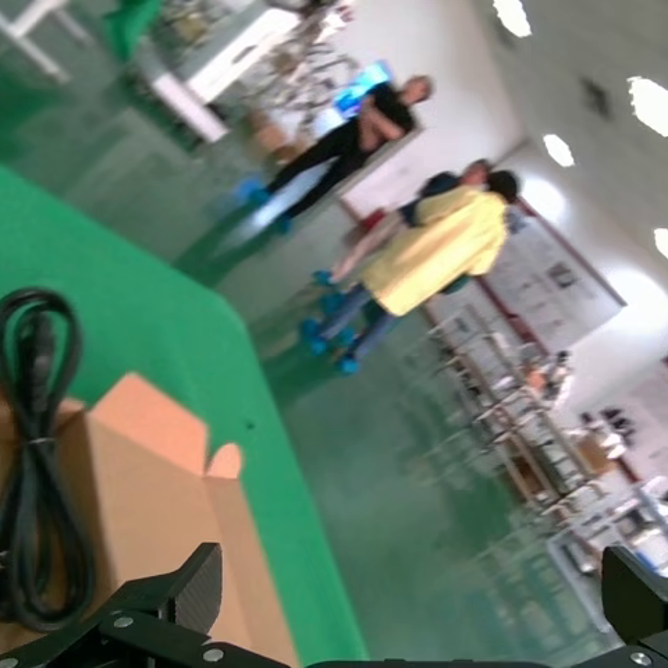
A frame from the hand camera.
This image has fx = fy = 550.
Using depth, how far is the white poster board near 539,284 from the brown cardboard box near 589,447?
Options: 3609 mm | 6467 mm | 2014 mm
2014 mm
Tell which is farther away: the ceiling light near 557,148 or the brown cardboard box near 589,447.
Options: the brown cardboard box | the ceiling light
the ceiling light
